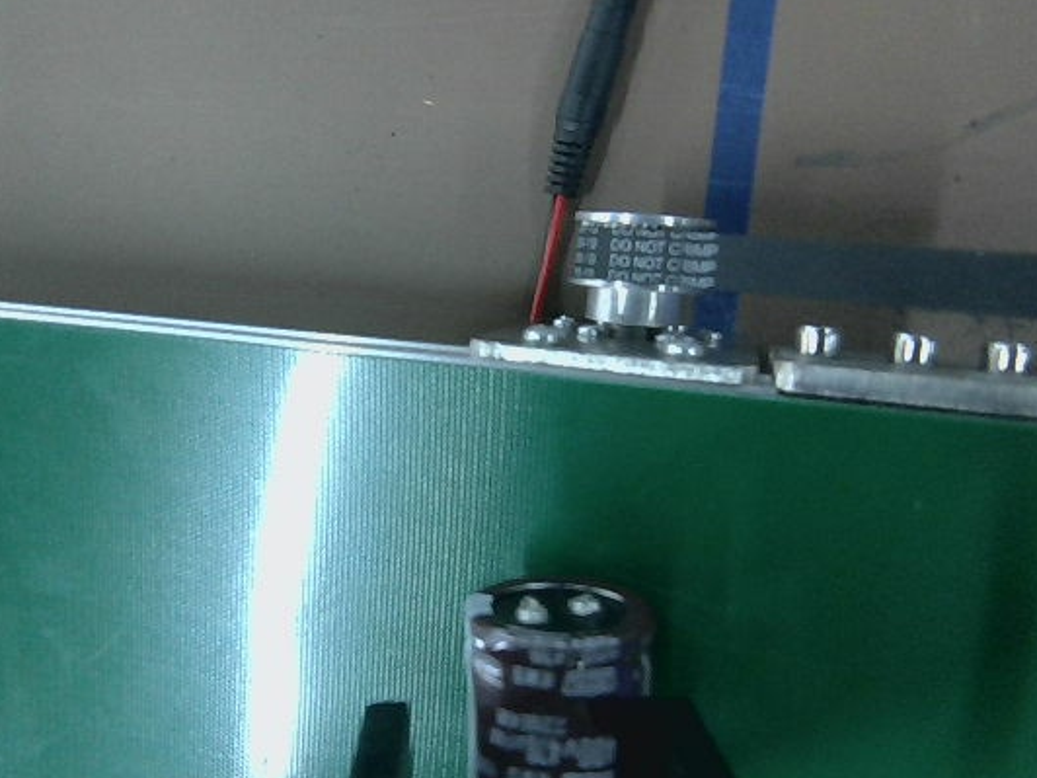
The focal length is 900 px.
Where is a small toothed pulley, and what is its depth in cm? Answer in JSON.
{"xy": [642, 273], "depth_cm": 16.9}
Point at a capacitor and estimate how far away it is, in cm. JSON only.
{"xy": [558, 732], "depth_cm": 13.4}
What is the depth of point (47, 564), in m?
0.190
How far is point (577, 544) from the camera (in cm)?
15.8
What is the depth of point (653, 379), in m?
0.150
